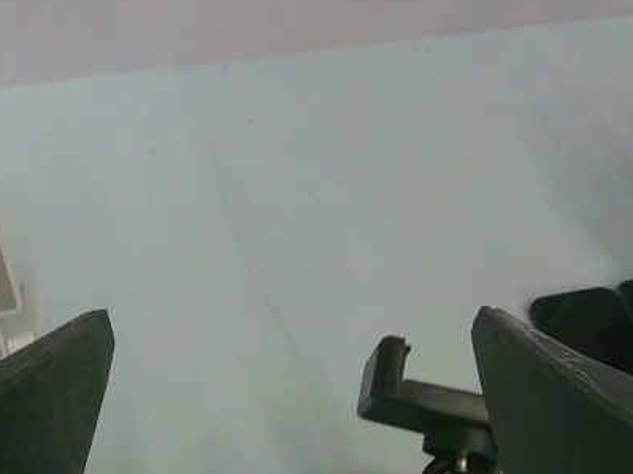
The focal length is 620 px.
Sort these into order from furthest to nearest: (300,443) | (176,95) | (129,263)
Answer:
(176,95) > (129,263) > (300,443)

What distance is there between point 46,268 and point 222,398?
17.5cm

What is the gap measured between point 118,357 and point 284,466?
5.37 inches

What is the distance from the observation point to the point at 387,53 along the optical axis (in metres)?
0.68

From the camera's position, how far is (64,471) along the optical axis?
0.381ft

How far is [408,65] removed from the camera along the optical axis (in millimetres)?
662

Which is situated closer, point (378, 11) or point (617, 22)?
point (378, 11)

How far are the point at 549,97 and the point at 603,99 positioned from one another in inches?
2.30

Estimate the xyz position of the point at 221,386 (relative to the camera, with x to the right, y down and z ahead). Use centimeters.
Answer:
(-6.4, 10.0, 41.3)

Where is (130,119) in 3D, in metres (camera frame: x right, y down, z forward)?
(-0.175, -0.111, 0.579)

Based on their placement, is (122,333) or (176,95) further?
(176,95)

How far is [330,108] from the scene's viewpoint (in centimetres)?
60.8

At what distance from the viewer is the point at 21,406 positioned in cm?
9.9

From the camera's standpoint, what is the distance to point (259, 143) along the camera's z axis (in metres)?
0.57

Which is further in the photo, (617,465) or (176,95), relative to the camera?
(176,95)

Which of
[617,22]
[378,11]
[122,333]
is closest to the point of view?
[122,333]

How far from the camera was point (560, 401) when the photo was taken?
0.10 metres

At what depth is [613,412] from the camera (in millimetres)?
85

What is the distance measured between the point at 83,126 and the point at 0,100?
0.302 feet

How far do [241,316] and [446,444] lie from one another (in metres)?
0.26

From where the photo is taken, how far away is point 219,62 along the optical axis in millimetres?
645

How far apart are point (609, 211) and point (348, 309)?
25.6 centimetres

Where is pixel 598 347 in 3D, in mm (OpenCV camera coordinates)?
(200, 79, 442)
